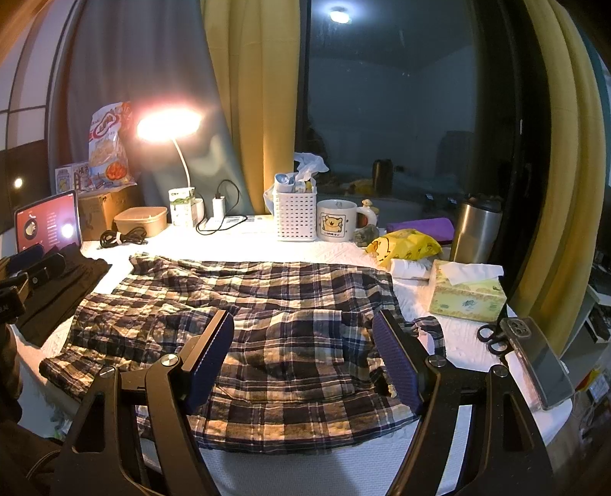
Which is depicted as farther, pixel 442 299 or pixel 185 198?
pixel 185 198

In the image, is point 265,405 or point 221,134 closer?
point 265,405

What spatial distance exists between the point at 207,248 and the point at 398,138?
0.761m

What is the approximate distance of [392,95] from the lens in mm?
699

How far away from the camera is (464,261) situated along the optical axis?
0.349 meters

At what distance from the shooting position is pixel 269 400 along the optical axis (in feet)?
0.550

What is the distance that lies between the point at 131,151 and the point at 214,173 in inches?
12.92

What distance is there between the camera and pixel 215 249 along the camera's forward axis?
0.506m

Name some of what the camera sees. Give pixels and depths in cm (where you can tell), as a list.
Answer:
- tissue box (466, 296): 27.2 cm
- phone (540, 367)
- white basket (295, 215): 52.7 cm
- mug (337, 221): 52.8 cm
- steel tumbler (475, 233): 32.0 cm

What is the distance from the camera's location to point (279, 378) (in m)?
0.186

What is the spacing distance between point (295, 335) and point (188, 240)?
44.6 centimetres

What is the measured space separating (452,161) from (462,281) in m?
0.810

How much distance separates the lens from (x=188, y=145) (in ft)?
1.678

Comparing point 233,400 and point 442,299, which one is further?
point 442,299

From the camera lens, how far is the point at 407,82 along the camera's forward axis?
0.674 m

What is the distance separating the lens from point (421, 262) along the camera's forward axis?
1.309 feet

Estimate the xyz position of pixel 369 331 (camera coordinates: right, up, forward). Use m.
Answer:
(0.065, -0.084, 0.222)

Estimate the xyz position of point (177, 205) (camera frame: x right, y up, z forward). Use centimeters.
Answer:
(-33.8, 11.3, 55.5)
